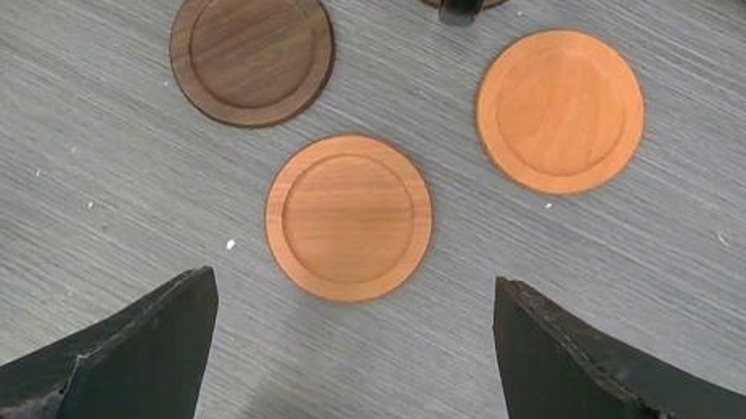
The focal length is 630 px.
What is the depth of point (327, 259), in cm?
33.3
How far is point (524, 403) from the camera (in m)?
0.122
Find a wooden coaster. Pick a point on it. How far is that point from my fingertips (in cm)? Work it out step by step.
Where the fingertips would meet: pixel (350, 292), depth ≈ 14.9 cm
Wooden coaster: pixel (251, 36), depth ≈ 34.1 cm
Forward = object depth - fingertip depth = 34.1 - 14.9 = 19.2 cm
Right of the fingertips ≈ -5.7 cm
Down from the fingertips ≈ -11.6 cm
Distance = sqrt(forward^2 + right^2 + down^2) = sqrt(19.2^2 + (-5.7)^2 + (-11.6)^2) = 23.1 cm
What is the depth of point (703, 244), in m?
0.337
